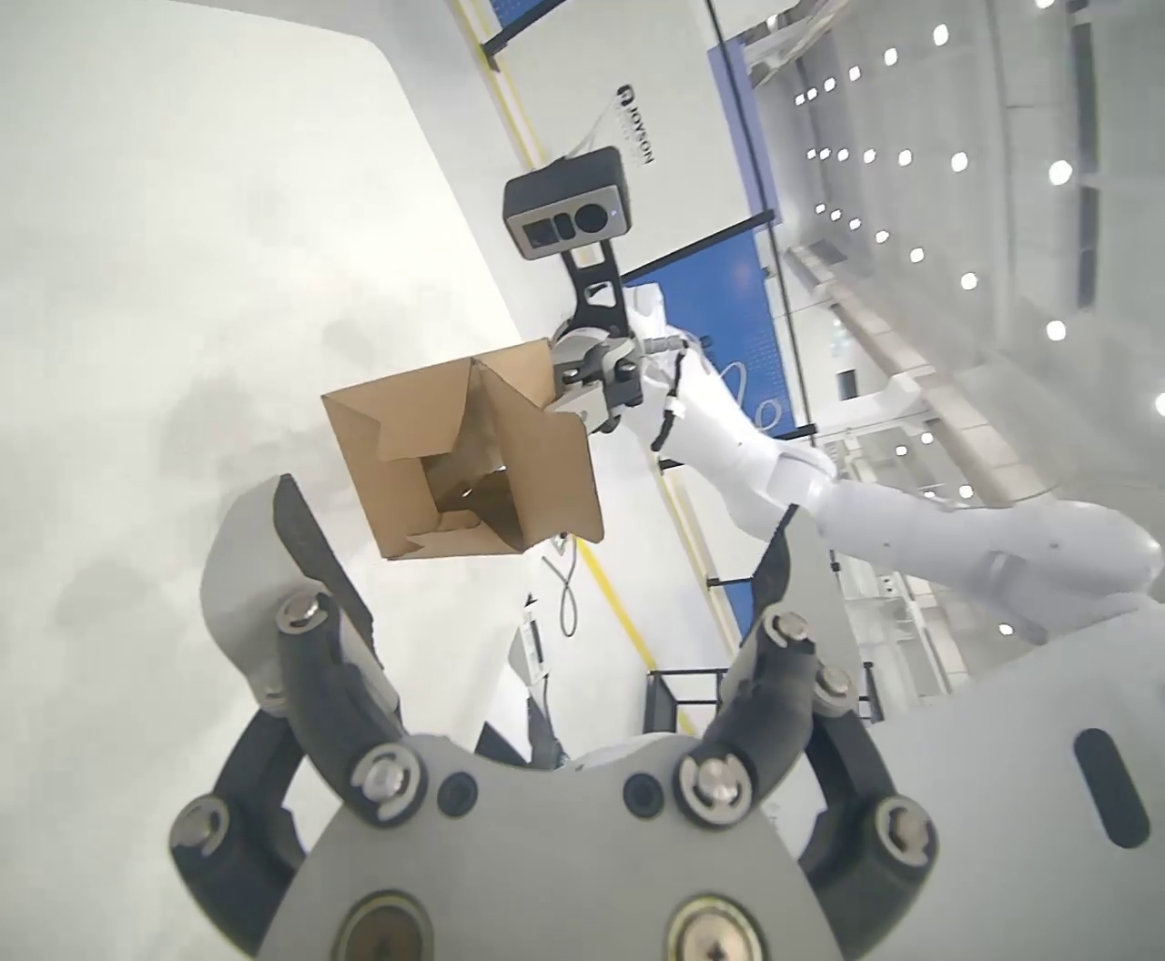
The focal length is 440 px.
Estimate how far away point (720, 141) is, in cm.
223.4
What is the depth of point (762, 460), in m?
0.450
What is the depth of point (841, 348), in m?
5.354
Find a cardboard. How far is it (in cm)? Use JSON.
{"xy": [422, 491], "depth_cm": 21.1}
